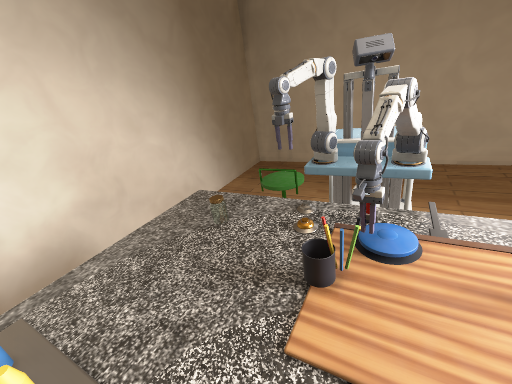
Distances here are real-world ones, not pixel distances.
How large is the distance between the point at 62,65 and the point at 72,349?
238.3 cm

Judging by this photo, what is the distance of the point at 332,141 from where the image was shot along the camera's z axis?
45.87 inches

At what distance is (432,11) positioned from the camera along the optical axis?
10.019ft

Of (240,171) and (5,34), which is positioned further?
(240,171)

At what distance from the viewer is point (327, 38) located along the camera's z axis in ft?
12.17

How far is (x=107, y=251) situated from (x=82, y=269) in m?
0.11

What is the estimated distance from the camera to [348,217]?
3.259ft

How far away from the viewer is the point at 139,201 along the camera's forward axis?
2.79m

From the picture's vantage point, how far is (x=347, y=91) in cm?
120.5

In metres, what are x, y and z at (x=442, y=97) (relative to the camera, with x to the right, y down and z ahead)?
(2.607, -1.321, 3.360)

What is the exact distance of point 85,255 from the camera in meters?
2.33

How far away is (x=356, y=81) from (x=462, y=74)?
1306 mm

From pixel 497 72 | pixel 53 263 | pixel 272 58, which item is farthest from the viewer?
pixel 272 58

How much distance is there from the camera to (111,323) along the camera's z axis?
67.9cm

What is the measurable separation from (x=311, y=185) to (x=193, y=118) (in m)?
2.00

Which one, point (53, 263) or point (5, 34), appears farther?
point (53, 263)

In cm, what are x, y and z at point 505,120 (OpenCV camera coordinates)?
(327.8, -93.9, 315.8)

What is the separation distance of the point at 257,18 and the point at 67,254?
14.224ft

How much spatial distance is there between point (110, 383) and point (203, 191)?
1.05m

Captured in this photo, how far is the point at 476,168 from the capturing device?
11.120ft

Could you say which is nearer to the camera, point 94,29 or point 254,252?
point 254,252

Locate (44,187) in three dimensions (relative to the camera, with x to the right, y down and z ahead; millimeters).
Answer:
(-1774, -38, 2016)

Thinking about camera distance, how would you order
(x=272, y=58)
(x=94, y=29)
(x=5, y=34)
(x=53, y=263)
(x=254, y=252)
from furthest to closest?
1. (x=272, y=58)
2. (x=94, y=29)
3. (x=53, y=263)
4. (x=5, y=34)
5. (x=254, y=252)
